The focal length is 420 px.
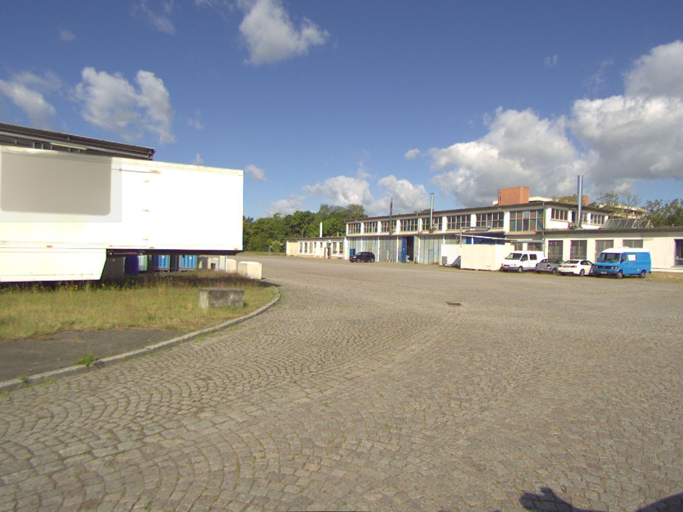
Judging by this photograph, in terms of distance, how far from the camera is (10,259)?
1034cm

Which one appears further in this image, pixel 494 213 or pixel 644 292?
pixel 494 213

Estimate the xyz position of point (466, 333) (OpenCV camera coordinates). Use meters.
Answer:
(2.47, 1.48, 8.36)

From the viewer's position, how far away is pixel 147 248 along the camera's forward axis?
1244cm

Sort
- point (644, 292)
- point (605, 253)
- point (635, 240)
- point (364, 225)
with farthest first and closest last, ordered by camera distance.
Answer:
point (364, 225)
point (635, 240)
point (605, 253)
point (644, 292)

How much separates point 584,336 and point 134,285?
12.3 metres

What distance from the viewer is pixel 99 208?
11.3 meters

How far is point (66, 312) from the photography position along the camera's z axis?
310 inches

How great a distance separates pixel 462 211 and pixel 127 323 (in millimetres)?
53254

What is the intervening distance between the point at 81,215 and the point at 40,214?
0.92m

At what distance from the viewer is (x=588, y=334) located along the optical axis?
837cm

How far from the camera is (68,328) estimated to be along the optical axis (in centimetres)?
692

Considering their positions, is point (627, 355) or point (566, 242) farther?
point (566, 242)

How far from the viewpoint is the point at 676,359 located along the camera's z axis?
655 cm

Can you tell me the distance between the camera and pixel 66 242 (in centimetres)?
1095

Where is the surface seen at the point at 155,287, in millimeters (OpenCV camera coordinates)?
(-5223, 844, 11636)

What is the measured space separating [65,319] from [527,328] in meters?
8.94

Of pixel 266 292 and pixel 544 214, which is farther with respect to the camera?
pixel 544 214

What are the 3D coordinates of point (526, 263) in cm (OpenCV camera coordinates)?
(1833, 72, 4227)

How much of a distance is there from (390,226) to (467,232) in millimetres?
21793

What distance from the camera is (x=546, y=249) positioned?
4625 centimetres

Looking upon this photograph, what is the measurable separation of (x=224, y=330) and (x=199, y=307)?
1.70 metres

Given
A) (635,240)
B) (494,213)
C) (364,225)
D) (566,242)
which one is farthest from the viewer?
(364,225)
